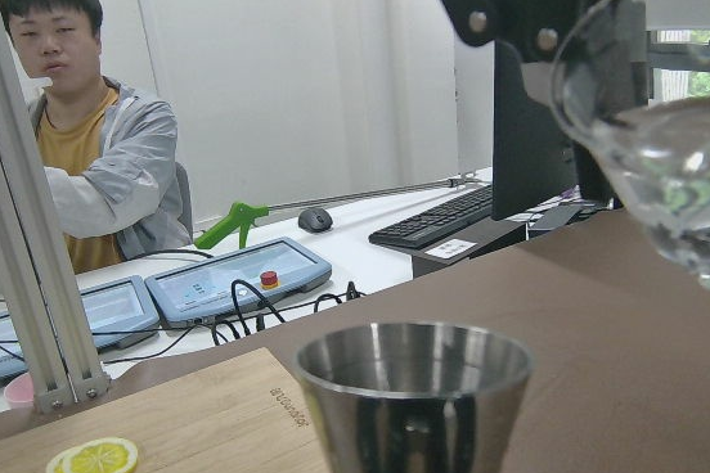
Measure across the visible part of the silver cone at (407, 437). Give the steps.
True size ≈ 3.4 cm
Edge pixels: (322, 437), (509, 437)
Size in the image = 509 − 322 = 187 px
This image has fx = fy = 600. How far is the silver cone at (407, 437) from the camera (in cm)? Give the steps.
Distance from the camera = focal length × true size ÷ size in the image = 600 × 3.4 ÷ 187 = 10.9 cm
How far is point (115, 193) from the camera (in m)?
1.21
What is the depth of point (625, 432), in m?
0.50
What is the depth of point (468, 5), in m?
0.19
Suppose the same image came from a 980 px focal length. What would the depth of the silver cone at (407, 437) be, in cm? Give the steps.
Distance from the camera = focal length × true size ÷ size in the image = 980 × 3.4 ÷ 187 = 17.8 cm
